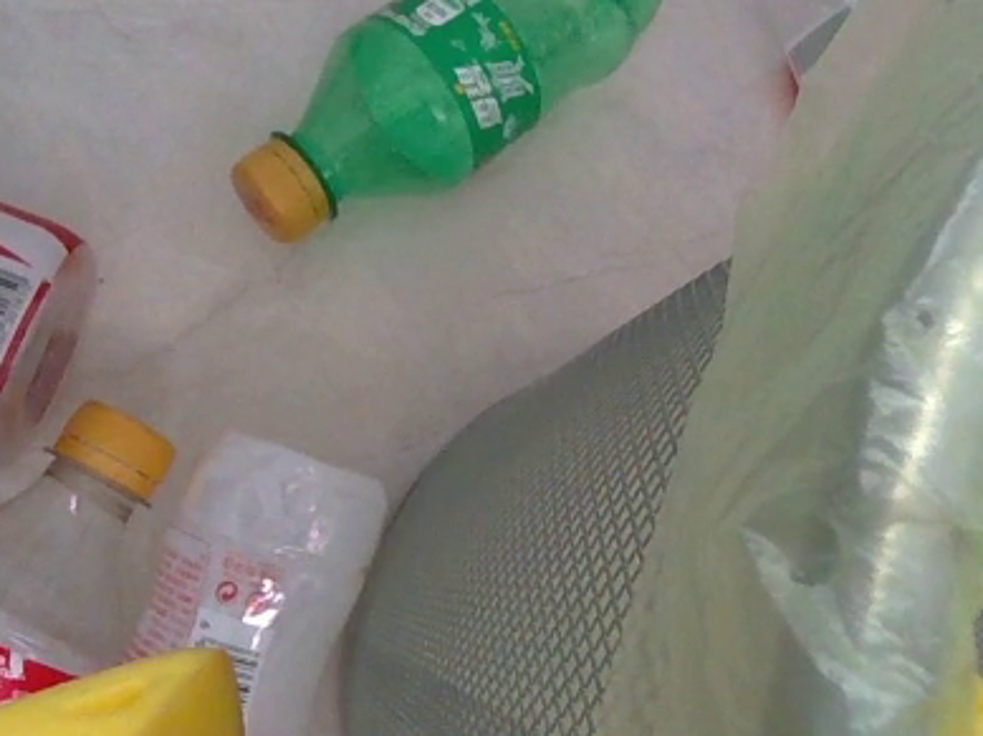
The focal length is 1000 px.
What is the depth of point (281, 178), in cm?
29.8
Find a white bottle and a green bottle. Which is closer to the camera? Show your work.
White bottle: at (11, 608), depth ≈ 25.0 cm
Green bottle: at (448, 72), depth ≈ 30.3 cm
Compare the depths: 25.0 < 30.3
Closer to the camera: white bottle
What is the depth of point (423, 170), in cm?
32.0
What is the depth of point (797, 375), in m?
0.075
